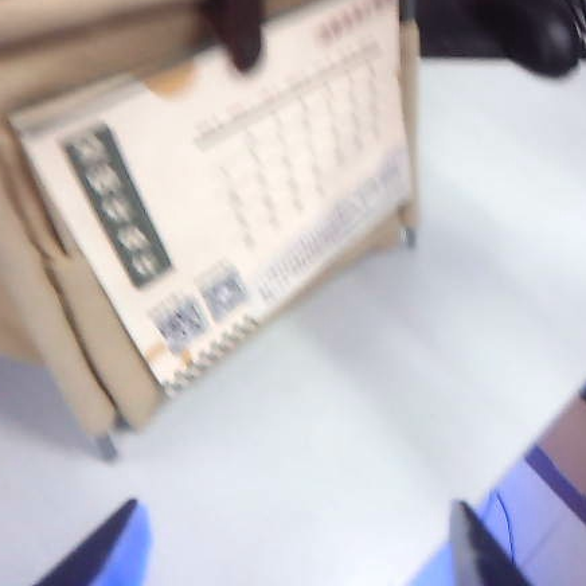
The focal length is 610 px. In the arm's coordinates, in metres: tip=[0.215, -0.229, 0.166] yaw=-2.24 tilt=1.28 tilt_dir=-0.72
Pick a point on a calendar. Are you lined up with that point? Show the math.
Calendar: at (218, 183)
Going straight down, the gripper lands: below the image
Offset right in the image ≈ -0.034 m
Offset up in the image ≈ 0.138 m
Image right, in the arm's axes = (cos(yaw), sin(yaw)) = (cos(-2.24), sin(-2.24)) = (-0.620, -0.784)
Image up, in the arm's axes = (-sin(yaw), cos(yaw)) = (0.784, -0.620)
Move = offset right × image right + offset up × image up = -0.034 × (-0.620, -0.784) + 0.138 × (0.784, -0.620) = (0.129, -0.059) m
Target = tip + move = (0.215, -0.229) + (0.129, -0.059) = (0.344, -0.288) m
Distance to move = √(0.129² + (-0.059)²) = 0.142 m
Lined up (within 0.02 m)? 0.142 ≥ 0.02, so no
